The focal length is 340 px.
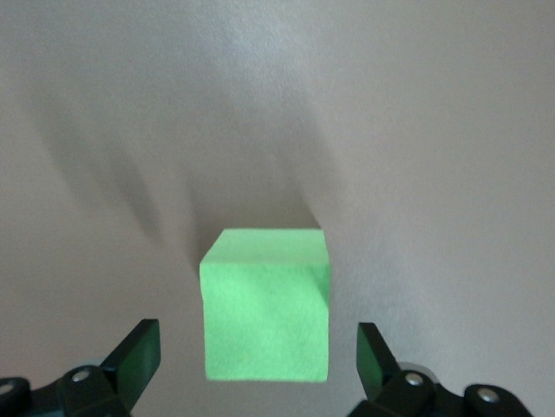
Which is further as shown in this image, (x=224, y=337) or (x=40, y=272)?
(x=40, y=272)

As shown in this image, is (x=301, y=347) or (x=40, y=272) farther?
(x=40, y=272)

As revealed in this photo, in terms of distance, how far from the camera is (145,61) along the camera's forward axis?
19.0cm

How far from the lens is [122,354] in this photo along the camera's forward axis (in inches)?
4.66

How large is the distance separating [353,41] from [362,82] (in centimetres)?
2.2

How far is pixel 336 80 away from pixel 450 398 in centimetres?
16.0

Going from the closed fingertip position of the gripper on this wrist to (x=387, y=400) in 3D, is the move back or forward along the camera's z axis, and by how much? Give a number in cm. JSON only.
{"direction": "back", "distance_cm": 7.4}

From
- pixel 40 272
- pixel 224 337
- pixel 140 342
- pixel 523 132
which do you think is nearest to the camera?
pixel 140 342

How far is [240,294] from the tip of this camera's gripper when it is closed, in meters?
0.027

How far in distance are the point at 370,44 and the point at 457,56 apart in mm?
49

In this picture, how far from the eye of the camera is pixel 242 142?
19.8 centimetres

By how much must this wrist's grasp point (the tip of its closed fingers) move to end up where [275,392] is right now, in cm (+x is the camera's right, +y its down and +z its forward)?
(0.7, 6.3, 6.9)

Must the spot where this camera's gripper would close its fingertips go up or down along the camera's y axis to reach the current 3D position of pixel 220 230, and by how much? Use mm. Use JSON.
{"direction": "up", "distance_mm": 51}

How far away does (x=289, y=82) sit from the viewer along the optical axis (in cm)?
19.1

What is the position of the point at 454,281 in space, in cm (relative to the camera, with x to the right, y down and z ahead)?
(11.2, 4.5, 21.4)

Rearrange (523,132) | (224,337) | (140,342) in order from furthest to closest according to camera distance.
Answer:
1. (523,132)
2. (224,337)
3. (140,342)

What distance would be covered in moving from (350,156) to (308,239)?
0.055 m

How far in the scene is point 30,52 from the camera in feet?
0.623

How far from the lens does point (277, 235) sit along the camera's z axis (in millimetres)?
196

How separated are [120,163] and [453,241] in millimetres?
210

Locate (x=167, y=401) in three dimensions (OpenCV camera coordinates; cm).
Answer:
(-8.0, 13.4, 23.6)

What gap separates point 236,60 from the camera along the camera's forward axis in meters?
0.189

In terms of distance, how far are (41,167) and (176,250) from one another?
96 millimetres

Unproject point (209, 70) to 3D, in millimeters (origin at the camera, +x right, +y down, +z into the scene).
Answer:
(-40, -80, 191)

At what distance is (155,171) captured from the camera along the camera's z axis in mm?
203

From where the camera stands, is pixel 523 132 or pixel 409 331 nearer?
pixel 523 132

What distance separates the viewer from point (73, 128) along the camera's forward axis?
0.650 ft
